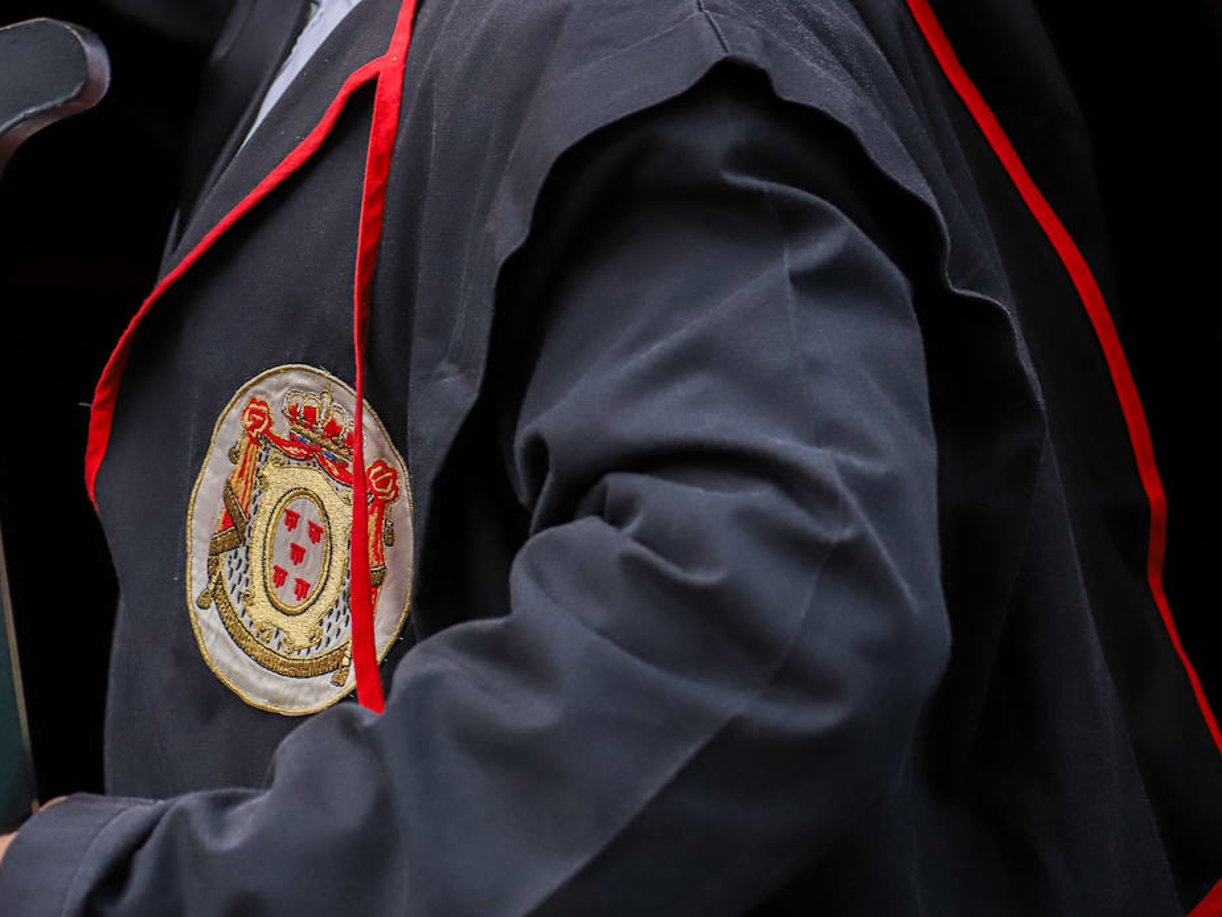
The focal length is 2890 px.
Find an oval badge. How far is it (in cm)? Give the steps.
Pixel: (294, 540)
Edges: (279, 711), (304, 365)
Size in the image = √((304 - 279)² + (711 - 365)²) = 347 px
Actual size ≈ 12.7 cm
Depth = focal length × actual size / size in the image = 2890 × 12.7 / 347 = 105.8 cm
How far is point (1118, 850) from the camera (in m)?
1.038
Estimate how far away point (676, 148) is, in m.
0.925
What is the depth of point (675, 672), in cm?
89.7
